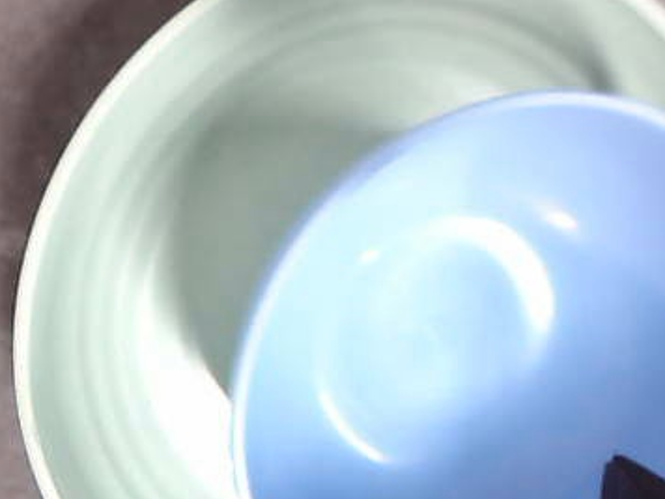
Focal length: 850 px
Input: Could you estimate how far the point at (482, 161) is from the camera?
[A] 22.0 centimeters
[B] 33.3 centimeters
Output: [A]
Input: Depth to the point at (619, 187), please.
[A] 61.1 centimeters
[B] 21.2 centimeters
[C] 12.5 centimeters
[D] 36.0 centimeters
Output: [B]
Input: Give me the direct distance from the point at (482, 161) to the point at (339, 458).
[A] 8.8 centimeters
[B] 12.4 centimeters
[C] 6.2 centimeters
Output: [A]
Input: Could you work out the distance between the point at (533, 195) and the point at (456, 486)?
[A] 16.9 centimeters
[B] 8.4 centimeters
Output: [B]
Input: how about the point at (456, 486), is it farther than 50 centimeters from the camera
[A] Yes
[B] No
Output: [B]
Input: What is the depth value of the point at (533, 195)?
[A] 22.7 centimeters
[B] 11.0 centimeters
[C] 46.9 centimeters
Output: [A]
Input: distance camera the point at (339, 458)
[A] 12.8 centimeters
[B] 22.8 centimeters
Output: [B]
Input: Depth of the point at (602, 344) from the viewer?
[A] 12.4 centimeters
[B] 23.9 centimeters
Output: [B]
